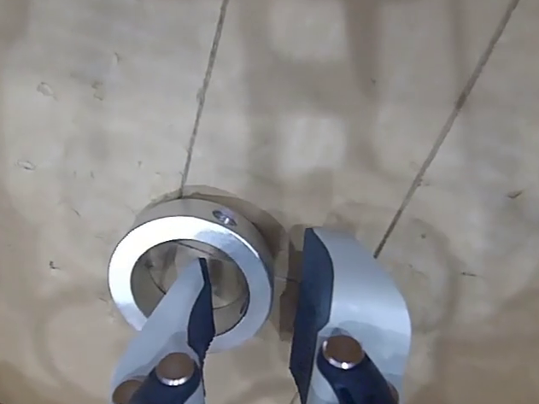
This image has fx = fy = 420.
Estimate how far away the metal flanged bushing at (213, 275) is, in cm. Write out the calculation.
Actual size: about 5.1 cm
Endpoints: (115, 248), (273, 292)
Apparent size = sqrt((273 - 115)^2 + (292 - 248)^2) = 164 px
Depth = focal length * actual size / apparent size = 420 * 5.1 / 164 = 13.1 cm
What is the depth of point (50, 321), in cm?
16.6
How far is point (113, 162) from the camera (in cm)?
12.9
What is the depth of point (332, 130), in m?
0.12
